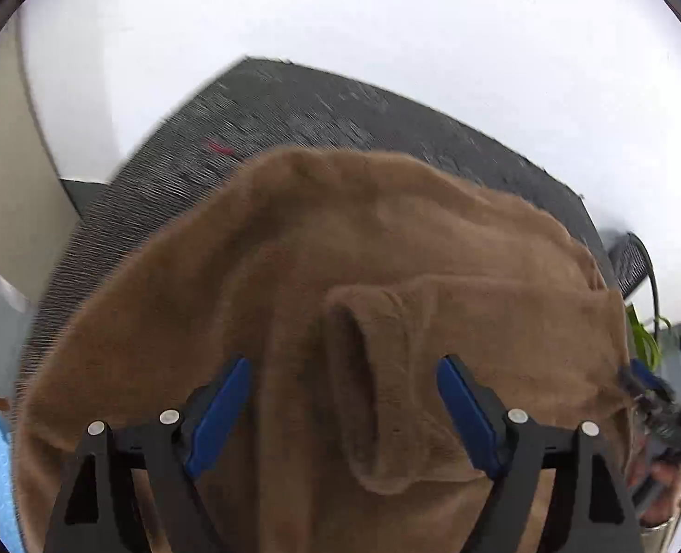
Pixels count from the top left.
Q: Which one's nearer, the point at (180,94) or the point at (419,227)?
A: point at (419,227)
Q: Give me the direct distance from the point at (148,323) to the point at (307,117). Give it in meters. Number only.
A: 0.268
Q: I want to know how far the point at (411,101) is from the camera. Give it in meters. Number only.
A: 0.424
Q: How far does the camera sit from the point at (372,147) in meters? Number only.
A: 0.300
